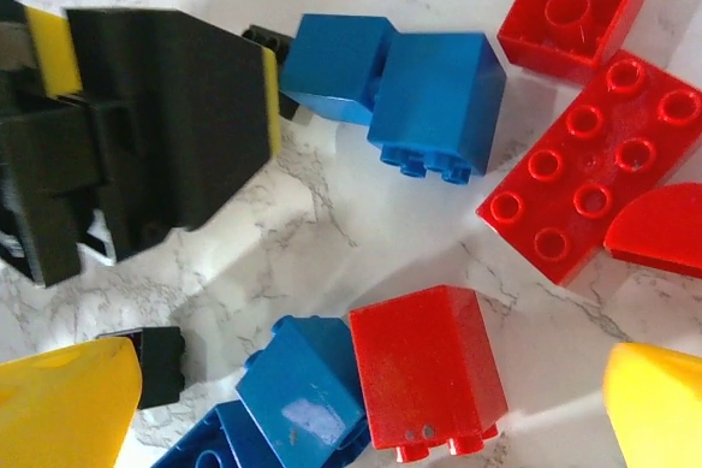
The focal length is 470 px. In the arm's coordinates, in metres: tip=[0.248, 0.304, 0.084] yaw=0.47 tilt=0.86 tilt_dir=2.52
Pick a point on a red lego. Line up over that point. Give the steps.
Red lego: at (432, 386)
Where the gripper would land: (442, 358)
Error right in the image ~ -0.004 m
Error up in the image ~ -0.007 m
Image right, in the arm's axes = (cos(yaw), sin(yaw)) = (cos(0.47), sin(0.47)) = (0.892, 0.453)
Image up, in the arm's axes = (-sin(yaw), cos(yaw)) = (-0.453, 0.892)
Move = error right * image right + error up * image up = -0.004 * (0.892, 0.453) + (-0.007) * (-0.453, 0.892) = (0.000, -0.008) m
New position = tip + move = (0.248, 0.304) + (0.000, -0.008) = (0.248, 0.296) m
Length of the move = sqrt(0.000**2 + (-0.008)**2) = 0.008 m
Already lined up (within 0.02 m)? 0.008 < 0.02, so yes
